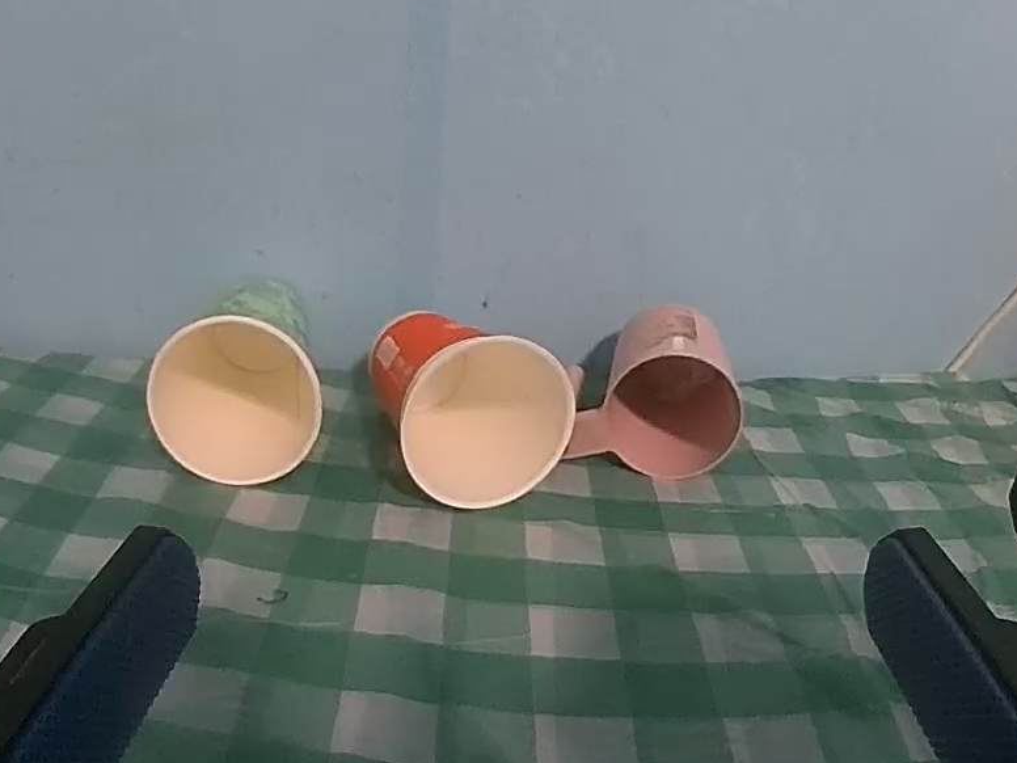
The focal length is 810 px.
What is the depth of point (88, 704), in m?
0.072
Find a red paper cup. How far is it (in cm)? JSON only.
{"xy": [484, 409], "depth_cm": 41.7}
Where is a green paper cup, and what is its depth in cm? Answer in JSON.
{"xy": [230, 386], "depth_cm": 41.4}
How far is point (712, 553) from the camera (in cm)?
36.8
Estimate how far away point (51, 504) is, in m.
0.331
